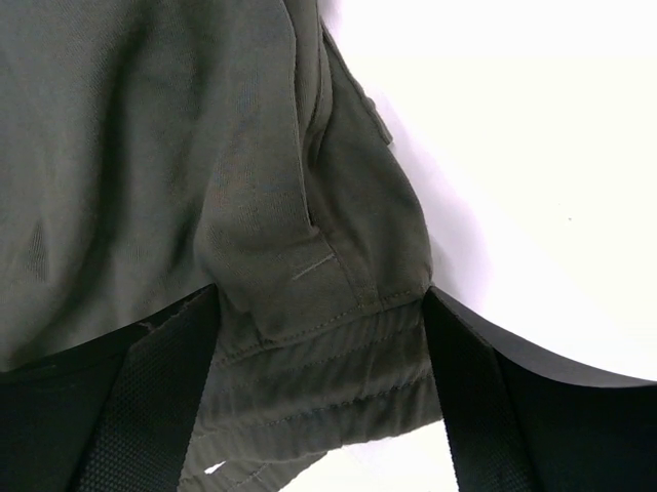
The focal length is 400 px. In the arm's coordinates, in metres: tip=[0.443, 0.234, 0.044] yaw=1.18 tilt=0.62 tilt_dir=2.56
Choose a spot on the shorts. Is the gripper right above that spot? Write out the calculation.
Shorts: pixel (308, 379)
Spot straight below the gripper: (321, 294)
Gap right in the picture ≈ -0.007 m
Gap up in the picture ≈ -0.023 m
Picture right, in the arm's axes = (cos(yaw), sin(yaw)) = (cos(1.18), sin(1.18)) = (0.381, 0.925)
Picture up, in the arm's axes = (-sin(yaw), cos(yaw)) = (-0.925, 0.381)
Move = gap right * picture right + gap up * picture up = -0.007 * (0.381, 0.925) + (-0.023) * (-0.925, 0.381) = (0.019, -0.015) m
Goal = tip + move = (0.443, 0.234) + (0.019, -0.015) = (0.462, 0.219) m
Length of the move = sqrt(0.019^2 + (-0.015)^2) = 0.024 m
Lined up (within 0.02 m)? 0.024 >= 0.02, so no
